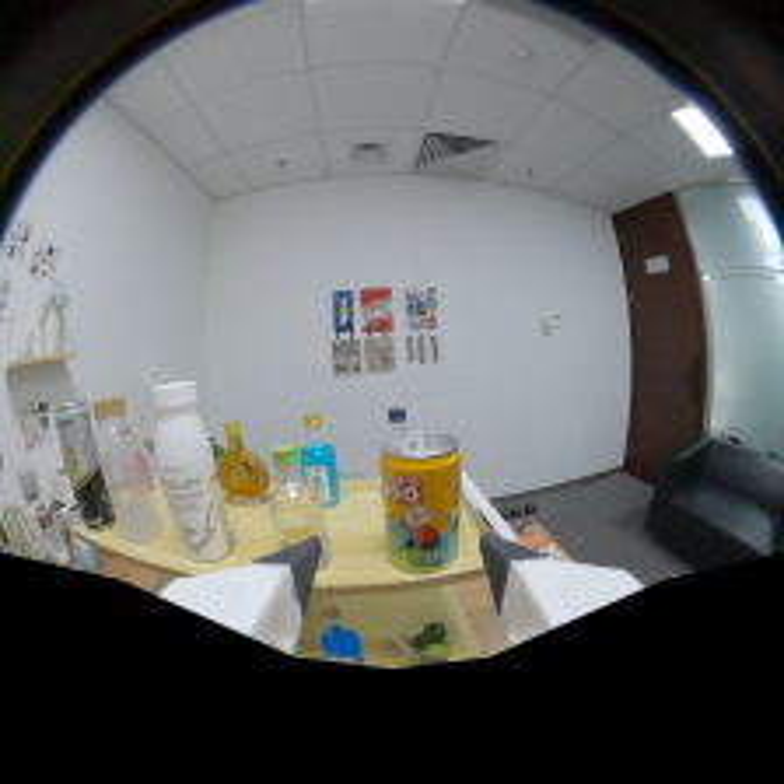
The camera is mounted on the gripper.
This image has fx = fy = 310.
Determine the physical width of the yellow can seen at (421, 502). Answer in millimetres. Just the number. 48
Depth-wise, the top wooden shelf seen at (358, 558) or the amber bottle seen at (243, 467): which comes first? top wooden shelf
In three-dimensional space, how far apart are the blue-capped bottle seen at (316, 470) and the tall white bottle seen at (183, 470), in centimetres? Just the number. 13.7
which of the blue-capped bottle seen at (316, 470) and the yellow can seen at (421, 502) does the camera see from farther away blue-capped bottle
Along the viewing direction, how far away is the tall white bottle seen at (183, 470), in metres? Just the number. 0.181
